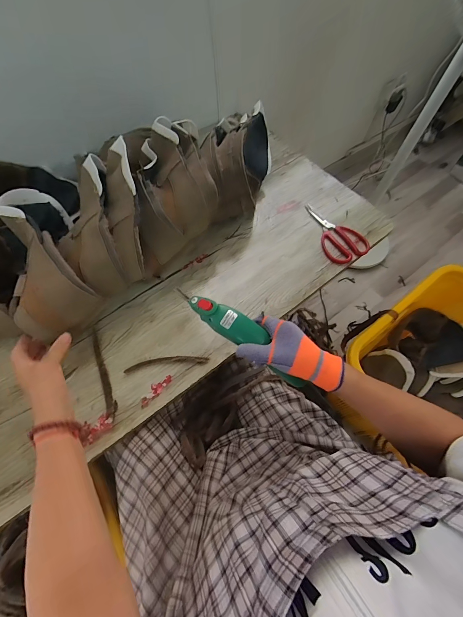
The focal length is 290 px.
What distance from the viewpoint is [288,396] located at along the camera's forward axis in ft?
1.837

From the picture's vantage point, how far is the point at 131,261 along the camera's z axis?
0.484 meters

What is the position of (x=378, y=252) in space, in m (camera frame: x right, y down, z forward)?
(0.654, -0.249, 1.307)

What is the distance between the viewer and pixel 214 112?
0.861 m

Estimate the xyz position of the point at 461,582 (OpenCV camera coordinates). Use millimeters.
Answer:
(144, 172, 184)

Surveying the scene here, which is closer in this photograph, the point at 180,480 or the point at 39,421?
the point at 39,421

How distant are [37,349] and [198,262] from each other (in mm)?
344

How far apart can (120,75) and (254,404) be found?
79.1 centimetres

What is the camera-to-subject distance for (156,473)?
1.480 feet

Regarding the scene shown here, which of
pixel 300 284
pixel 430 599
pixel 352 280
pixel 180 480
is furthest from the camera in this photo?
pixel 352 280

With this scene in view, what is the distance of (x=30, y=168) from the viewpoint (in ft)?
2.187

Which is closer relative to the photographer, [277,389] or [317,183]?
[277,389]

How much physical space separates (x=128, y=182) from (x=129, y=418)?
37.6 cm

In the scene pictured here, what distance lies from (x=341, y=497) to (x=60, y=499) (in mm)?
305

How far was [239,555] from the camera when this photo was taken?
10.40 inches

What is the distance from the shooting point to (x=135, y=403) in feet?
1.614

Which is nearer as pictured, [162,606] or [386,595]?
[386,595]

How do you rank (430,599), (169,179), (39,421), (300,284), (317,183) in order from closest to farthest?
(430,599), (39,421), (169,179), (300,284), (317,183)

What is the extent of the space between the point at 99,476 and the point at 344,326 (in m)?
0.991

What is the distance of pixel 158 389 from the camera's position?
50.4 cm

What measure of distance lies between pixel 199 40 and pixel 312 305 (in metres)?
0.916

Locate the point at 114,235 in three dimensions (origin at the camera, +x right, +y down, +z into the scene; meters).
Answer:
(-0.189, -0.117, 0.473)

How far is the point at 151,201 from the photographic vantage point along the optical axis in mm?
519
